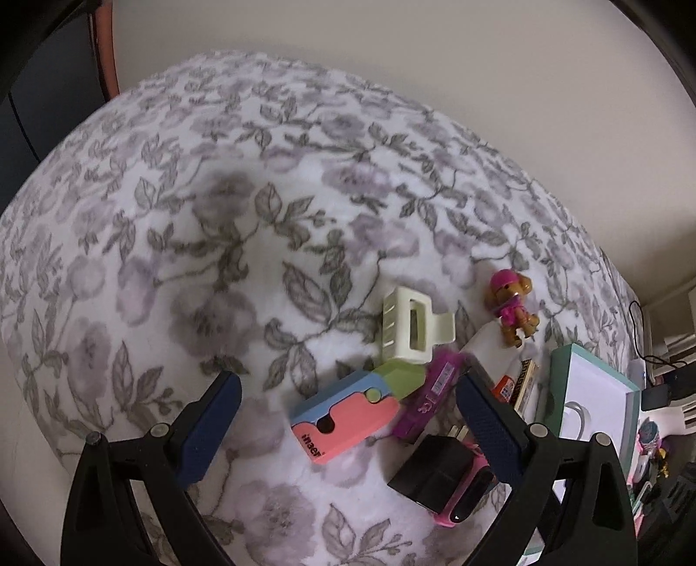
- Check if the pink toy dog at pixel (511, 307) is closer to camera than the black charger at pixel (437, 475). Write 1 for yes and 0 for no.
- 0
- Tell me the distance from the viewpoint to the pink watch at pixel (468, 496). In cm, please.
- 12.9 cm
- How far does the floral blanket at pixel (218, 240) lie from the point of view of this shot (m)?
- 0.205 m
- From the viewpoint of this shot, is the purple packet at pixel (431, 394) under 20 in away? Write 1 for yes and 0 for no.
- 1
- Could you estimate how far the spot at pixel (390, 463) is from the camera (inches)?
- 6.7 in
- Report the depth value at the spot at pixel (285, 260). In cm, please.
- 21.1 cm
